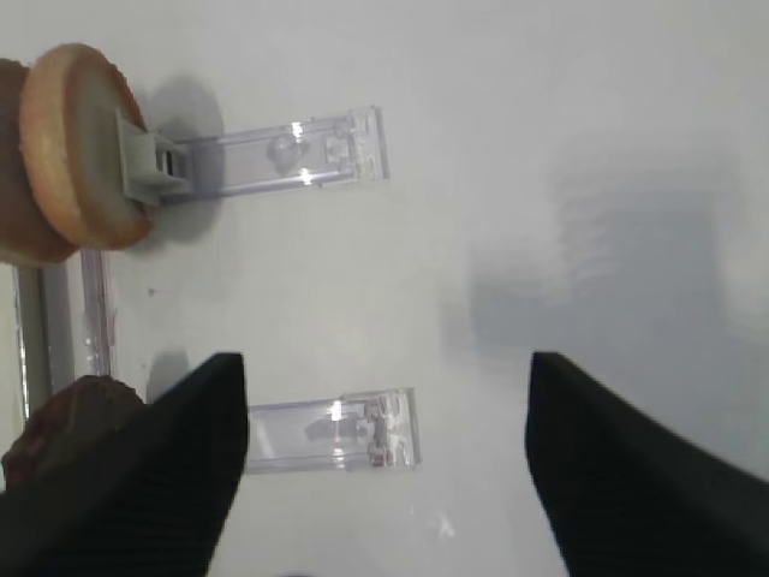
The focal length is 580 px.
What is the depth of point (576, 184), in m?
0.290
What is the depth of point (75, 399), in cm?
25.8
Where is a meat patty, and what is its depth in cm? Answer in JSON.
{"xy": [72, 421], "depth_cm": 25.4}
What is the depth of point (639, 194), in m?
0.285
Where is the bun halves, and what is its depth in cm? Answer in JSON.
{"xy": [66, 150], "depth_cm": 23.3}
